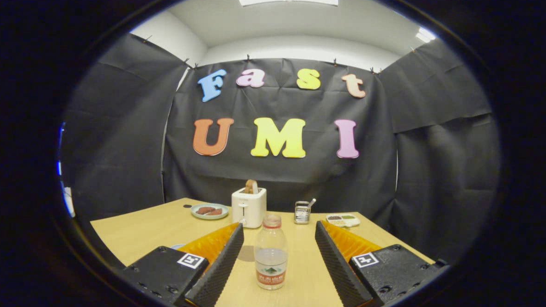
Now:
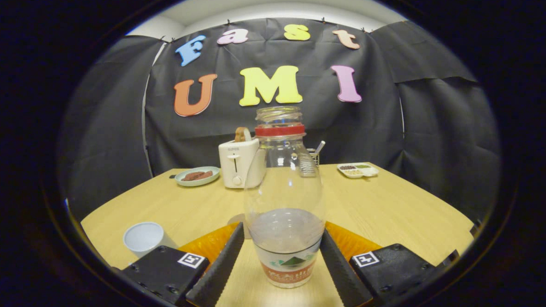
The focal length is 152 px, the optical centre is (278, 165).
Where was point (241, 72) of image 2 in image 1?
[255, 121]
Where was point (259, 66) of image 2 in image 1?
[271, 116]
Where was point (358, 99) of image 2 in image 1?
[356, 154]
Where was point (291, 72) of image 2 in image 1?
[299, 126]
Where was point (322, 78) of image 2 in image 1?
[325, 133]
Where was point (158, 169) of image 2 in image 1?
[171, 194]
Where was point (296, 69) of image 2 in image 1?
[303, 123]
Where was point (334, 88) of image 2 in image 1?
[334, 144]
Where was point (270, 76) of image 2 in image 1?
[279, 129]
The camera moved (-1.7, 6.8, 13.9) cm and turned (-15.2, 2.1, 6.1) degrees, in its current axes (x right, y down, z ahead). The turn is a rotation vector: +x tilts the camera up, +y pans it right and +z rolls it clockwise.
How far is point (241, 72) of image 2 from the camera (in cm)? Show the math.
Same point in image 1: (255, 121)
Lens distortion: too large to triangulate
Estimated depth ≈ 69.1 cm
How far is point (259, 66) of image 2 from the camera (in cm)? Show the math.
Same point in image 1: (271, 116)
Lens distortion: too large to triangulate
Estimated depth ≈ 68.6 cm
